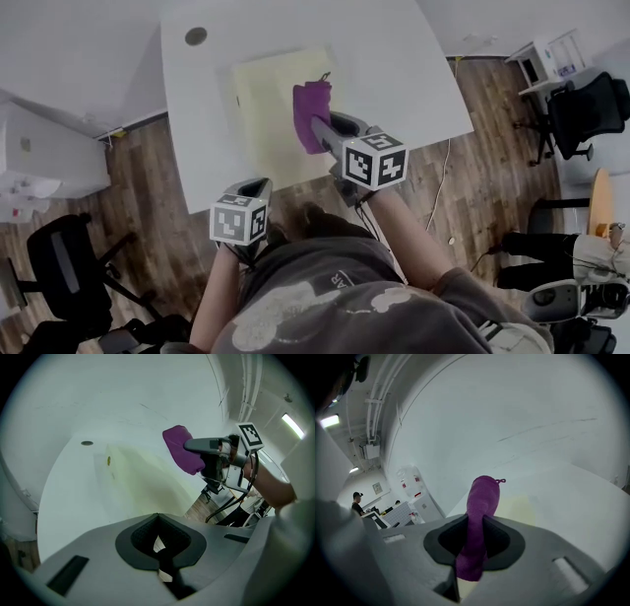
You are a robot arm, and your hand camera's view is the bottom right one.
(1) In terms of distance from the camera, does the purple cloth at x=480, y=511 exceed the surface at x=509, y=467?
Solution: No
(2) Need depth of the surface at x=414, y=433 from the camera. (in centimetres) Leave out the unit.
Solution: 77.5
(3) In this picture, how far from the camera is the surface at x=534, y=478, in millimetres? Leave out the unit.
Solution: 415
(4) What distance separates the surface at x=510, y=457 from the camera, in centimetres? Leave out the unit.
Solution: 49.3
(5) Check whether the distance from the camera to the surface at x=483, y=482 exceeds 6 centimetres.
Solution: Yes
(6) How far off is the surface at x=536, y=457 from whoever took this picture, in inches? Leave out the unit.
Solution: 16.5
